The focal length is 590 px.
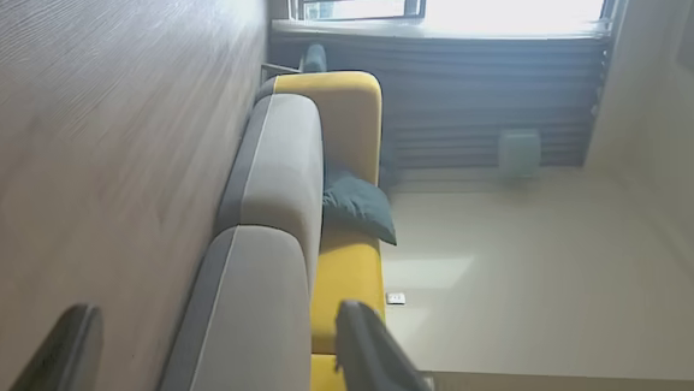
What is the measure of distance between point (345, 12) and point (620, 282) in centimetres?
241.2

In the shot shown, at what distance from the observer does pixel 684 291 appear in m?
3.487

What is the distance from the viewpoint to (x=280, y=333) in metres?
1.558

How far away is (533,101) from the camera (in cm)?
434.7

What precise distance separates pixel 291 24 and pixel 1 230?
3.350 m

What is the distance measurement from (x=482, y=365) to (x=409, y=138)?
1972mm

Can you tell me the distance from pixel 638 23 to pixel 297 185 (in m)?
3.008

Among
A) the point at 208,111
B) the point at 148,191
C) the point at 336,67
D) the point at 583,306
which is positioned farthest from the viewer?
the point at 336,67

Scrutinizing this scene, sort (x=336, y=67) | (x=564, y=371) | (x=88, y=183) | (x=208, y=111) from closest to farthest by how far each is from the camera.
(x=88, y=183) → (x=208, y=111) → (x=564, y=371) → (x=336, y=67)

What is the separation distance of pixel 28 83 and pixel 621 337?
3017 mm

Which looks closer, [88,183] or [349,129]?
[88,183]

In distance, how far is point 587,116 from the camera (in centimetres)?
445.3

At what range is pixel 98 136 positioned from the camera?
3.636 ft

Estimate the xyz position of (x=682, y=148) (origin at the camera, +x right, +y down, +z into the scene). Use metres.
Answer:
(2.067, -0.280, 4.129)

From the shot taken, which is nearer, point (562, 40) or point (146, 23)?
point (146, 23)

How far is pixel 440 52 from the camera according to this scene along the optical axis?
4.123 meters

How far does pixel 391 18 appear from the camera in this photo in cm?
427.2

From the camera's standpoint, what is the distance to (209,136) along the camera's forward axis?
2081mm

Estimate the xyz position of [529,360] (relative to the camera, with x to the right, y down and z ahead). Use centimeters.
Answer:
(83.5, 77.3, 287.3)

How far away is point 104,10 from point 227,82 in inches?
49.32

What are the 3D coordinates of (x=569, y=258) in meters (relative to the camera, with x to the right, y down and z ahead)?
(1.255, 0.371, 3.651)

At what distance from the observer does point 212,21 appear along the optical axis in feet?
7.117
